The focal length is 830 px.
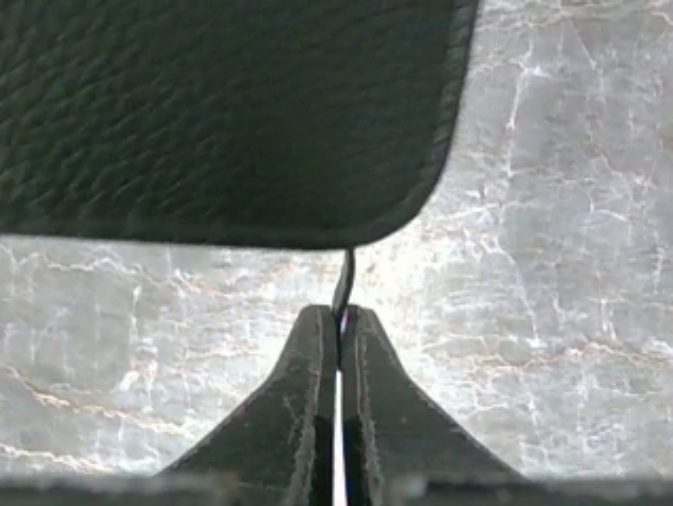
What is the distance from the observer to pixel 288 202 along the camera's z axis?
10.3cm

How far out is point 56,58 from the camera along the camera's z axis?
9.1cm

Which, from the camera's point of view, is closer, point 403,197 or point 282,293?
point 403,197

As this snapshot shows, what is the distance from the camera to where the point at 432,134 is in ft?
0.342

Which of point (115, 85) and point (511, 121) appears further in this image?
point (511, 121)

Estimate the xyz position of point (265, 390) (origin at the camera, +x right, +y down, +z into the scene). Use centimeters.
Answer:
(-0.9, 1.7, 10.7)

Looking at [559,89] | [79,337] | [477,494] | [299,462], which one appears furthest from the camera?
[79,337]

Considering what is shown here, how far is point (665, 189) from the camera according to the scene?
276 mm

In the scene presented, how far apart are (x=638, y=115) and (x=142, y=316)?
0.679ft

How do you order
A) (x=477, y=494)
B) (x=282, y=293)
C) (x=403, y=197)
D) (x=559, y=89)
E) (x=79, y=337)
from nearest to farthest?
(x=477, y=494) < (x=403, y=197) < (x=559, y=89) < (x=282, y=293) < (x=79, y=337)

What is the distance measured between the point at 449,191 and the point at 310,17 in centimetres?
21.1

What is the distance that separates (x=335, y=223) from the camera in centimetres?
10.5

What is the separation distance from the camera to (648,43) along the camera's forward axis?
0.278m

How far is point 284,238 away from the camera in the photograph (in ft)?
0.343

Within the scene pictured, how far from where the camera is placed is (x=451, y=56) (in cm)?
10.0

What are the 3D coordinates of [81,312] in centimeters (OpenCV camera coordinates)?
(-10.7, 2.5, 35.3)

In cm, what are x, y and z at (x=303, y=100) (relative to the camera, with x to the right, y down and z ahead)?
(-0.4, -1.8, 9.9)

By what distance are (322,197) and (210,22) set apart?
2.5 centimetres

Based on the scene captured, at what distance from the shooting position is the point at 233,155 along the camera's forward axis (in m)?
0.100

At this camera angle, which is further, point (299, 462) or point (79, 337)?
point (79, 337)

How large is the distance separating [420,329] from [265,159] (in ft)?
0.692

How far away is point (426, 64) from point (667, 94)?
0.674 feet
